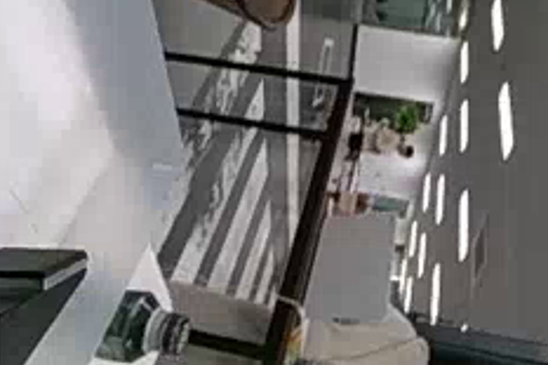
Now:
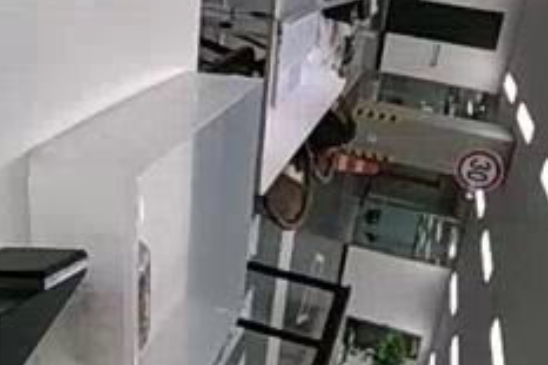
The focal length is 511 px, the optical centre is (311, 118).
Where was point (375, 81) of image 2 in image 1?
out of view
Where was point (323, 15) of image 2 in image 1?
out of view
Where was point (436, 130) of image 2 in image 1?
out of view
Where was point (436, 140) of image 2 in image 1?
out of view
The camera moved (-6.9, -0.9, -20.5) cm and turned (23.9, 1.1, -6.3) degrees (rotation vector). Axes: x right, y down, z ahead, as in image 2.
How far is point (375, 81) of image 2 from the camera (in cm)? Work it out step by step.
In image 1: out of view, so can't triangulate
Depth ≈ 1046.3 cm
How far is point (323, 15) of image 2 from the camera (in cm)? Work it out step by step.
In image 1: out of view, so can't triangulate
Depth ≈ 168.2 cm
